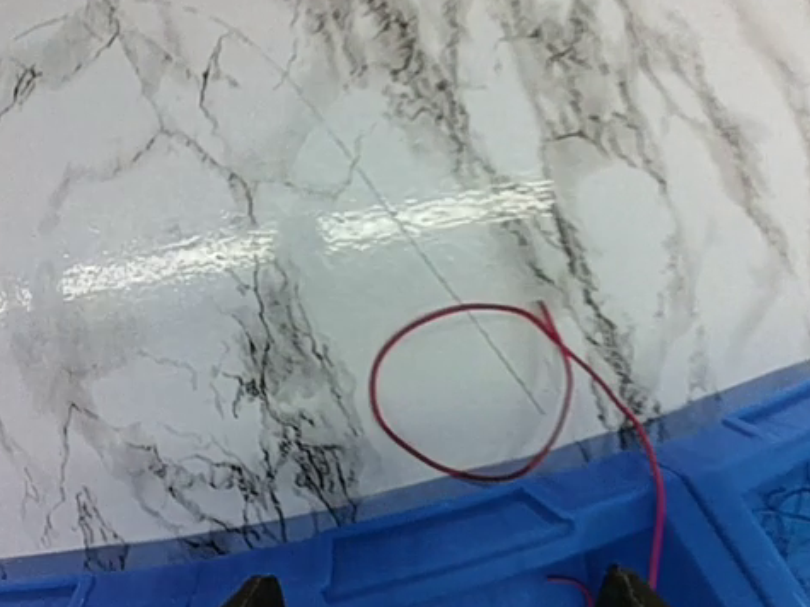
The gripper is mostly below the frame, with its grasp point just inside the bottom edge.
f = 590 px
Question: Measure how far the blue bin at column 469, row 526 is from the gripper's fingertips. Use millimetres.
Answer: 82 millimetres

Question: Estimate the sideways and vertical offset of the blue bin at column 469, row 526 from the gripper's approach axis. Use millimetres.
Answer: right: 9 millimetres and down: 49 millimetres

